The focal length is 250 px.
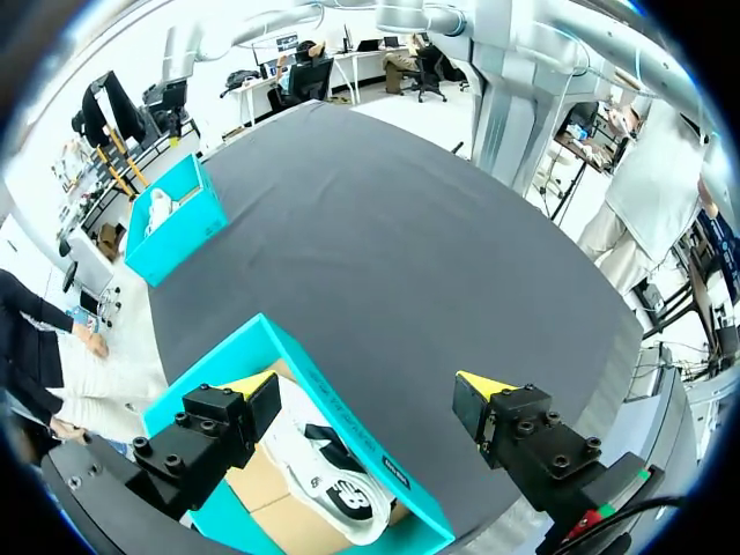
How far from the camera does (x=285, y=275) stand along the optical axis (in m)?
0.479

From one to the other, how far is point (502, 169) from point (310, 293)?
35.28 inches

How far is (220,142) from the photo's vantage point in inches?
81.78

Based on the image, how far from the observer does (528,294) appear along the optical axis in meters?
0.417

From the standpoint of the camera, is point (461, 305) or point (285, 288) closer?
point (461, 305)

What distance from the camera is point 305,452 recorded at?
0.783 feet

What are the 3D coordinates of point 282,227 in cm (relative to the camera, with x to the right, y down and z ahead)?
(-20.3, -13.4, 54.5)

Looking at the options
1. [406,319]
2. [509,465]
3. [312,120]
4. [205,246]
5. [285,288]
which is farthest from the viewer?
[312,120]

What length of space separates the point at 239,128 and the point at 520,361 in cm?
355.9

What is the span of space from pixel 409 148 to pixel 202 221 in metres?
0.632

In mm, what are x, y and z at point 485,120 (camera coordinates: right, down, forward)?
(454, -633, 715)

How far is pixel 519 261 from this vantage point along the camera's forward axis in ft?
1.488

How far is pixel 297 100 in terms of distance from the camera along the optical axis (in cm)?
194.2

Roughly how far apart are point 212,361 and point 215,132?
3.089 metres

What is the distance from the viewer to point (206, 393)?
0.066 m

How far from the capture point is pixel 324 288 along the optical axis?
0.458 meters

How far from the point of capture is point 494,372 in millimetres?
356

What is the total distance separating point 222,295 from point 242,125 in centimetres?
315.4

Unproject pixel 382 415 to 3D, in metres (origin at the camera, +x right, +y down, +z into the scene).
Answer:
(0.022, 0.207, 0.343)

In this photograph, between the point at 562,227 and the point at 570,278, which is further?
the point at 562,227

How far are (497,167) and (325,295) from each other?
86.4cm

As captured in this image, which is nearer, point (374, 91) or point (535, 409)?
point (535, 409)

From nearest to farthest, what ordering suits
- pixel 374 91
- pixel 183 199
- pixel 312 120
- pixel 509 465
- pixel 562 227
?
pixel 509 465 < pixel 183 199 < pixel 312 120 < pixel 562 227 < pixel 374 91
